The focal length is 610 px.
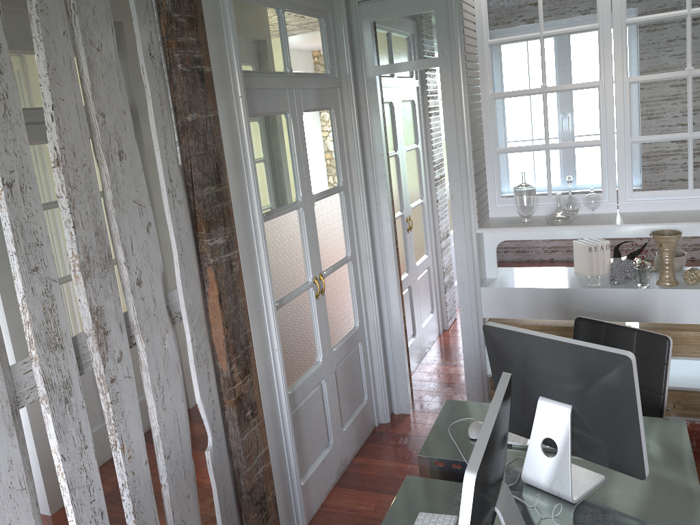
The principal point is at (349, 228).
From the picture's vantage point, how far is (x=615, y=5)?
10.7 feet

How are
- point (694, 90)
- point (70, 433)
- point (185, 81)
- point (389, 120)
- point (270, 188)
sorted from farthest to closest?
point (389, 120)
point (694, 90)
point (270, 188)
point (185, 81)
point (70, 433)

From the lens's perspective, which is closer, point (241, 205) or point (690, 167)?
point (241, 205)

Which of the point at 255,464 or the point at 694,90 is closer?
the point at 255,464

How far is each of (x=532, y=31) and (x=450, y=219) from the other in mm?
2473

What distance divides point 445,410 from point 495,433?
1.08 m

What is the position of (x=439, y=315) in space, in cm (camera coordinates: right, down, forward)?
(76, 74, 516)

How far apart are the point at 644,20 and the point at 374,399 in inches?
104

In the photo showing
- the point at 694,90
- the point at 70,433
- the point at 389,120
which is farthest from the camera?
the point at 389,120

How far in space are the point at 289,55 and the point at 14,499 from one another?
2130 millimetres

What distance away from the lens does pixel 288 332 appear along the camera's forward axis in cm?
286

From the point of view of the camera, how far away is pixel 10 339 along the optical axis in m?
3.07

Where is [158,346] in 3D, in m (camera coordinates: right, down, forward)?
(-0.64, 0.40, 2.03)

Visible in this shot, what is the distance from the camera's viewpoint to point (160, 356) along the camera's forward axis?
6.69 feet

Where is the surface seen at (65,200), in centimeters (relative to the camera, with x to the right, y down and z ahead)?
(-80, -8, 171)

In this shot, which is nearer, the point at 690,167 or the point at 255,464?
the point at 255,464

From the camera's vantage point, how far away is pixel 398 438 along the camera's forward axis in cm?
363

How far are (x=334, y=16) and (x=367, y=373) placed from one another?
2.10 metres

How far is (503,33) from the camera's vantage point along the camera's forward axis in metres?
3.53

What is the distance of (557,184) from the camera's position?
3.59 m

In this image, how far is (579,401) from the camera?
1.77m

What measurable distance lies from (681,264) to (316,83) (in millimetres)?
2233

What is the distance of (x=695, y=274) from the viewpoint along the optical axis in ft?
10.3
